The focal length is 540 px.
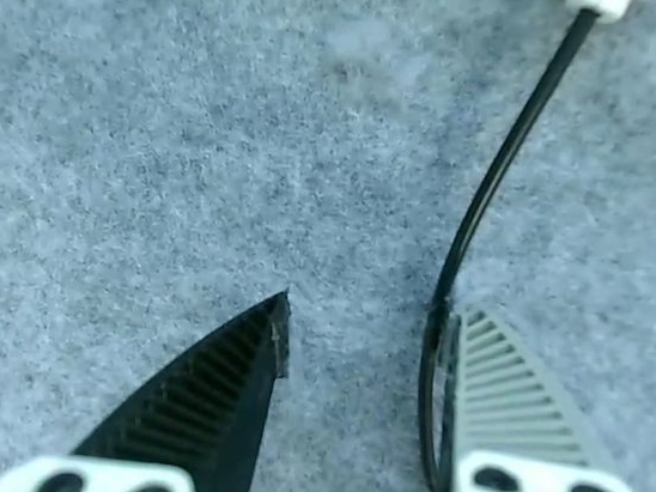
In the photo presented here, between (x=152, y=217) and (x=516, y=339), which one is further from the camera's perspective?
(x=152, y=217)

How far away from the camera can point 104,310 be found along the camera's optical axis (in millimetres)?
148

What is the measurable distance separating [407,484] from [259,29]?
0.12 meters

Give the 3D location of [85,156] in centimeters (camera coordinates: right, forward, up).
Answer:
(-6.4, 14.1, 2.4)

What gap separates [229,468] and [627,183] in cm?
9.6

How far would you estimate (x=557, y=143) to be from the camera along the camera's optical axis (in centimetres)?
11.5

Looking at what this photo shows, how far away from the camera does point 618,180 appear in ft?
0.37

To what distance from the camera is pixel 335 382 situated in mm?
135

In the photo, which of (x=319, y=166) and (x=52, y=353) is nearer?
(x=319, y=166)

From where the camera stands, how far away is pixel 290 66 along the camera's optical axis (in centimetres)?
12.3

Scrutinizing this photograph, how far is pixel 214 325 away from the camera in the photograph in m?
0.14

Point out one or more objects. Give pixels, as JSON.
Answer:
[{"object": "black cable", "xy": [494, 187]}]

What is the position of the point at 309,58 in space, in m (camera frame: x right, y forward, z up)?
(-0.004, 0.122, 0.043)

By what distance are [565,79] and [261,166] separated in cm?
6.9

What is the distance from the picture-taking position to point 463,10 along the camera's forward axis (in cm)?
11.4

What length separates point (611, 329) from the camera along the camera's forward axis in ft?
0.39

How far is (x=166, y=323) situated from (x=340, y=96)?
0.07 m
